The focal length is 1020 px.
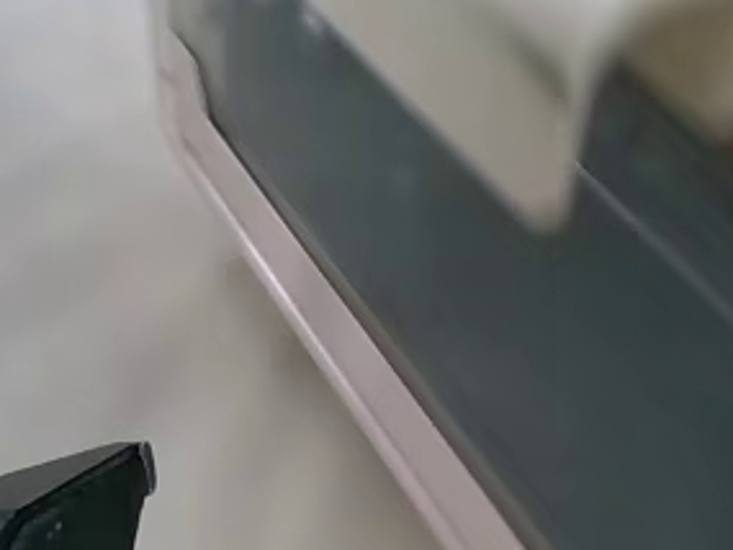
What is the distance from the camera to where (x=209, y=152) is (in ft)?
0.889

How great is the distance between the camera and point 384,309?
0.695 ft

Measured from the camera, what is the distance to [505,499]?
0.185 m

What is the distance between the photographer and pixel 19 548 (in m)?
0.072

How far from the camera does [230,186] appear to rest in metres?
0.264

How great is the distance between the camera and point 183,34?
26.5 cm

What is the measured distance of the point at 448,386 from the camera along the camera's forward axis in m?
0.195

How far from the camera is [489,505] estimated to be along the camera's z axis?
0.186 metres

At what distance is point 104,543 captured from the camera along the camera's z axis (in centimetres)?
8.8
